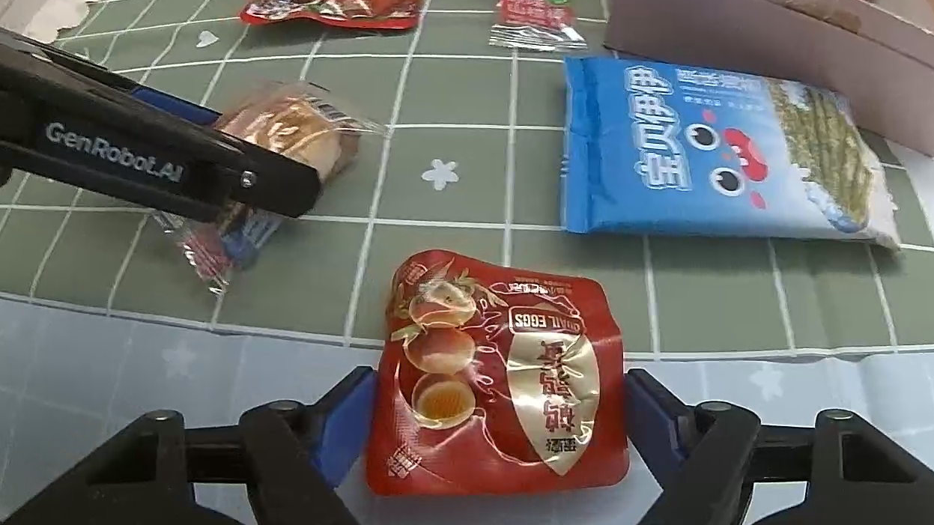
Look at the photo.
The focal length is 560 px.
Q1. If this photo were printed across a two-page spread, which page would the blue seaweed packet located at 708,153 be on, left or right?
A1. Right

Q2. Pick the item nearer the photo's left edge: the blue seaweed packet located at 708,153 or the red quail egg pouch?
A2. The red quail egg pouch

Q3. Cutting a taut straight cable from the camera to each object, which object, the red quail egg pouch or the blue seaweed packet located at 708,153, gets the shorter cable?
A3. The red quail egg pouch

